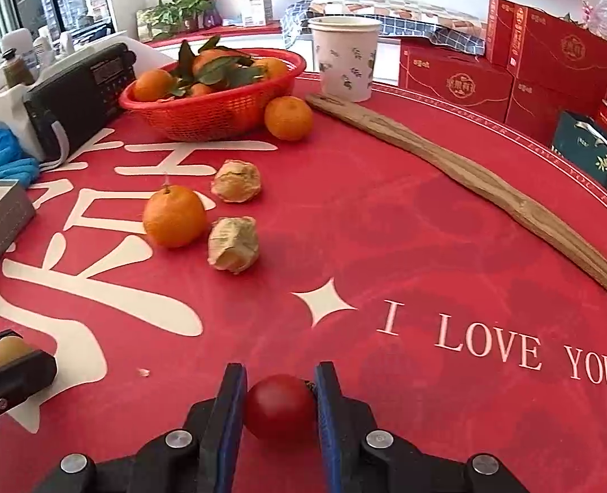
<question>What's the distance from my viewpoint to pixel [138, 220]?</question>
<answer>~8.3 inches.</answer>
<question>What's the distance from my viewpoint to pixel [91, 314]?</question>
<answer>~6.2 inches.</answer>
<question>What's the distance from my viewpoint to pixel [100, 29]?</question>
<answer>~56.4 inches.</answer>
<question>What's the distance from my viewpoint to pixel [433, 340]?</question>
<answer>~5.6 inches.</answer>
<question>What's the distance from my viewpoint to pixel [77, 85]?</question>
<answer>~11.2 inches.</answer>
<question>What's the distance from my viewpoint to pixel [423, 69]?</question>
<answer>~43.5 inches.</answer>
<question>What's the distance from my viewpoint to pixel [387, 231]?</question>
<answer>~7.6 inches.</answer>
